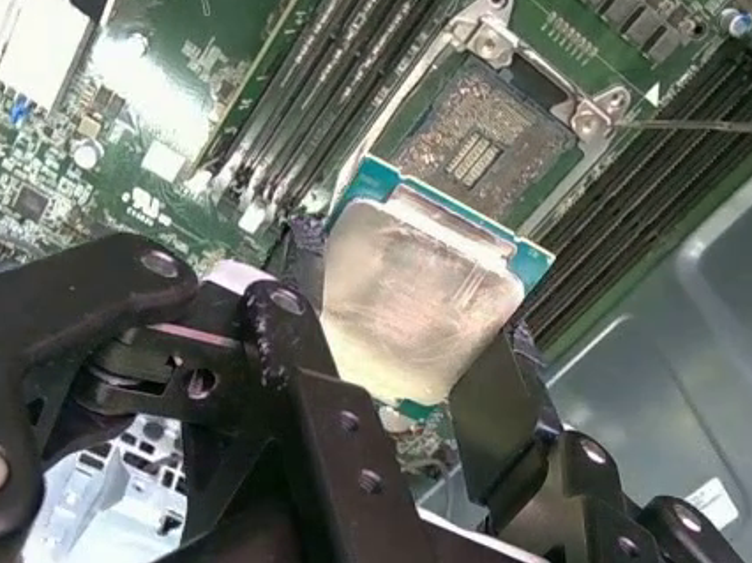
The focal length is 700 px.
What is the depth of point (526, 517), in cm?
11.2
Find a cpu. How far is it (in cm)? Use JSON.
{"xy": [412, 306], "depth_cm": 14.7}
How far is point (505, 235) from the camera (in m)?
0.142
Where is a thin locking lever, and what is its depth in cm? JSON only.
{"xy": [715, 126], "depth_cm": 25.0}
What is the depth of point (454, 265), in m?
0.141
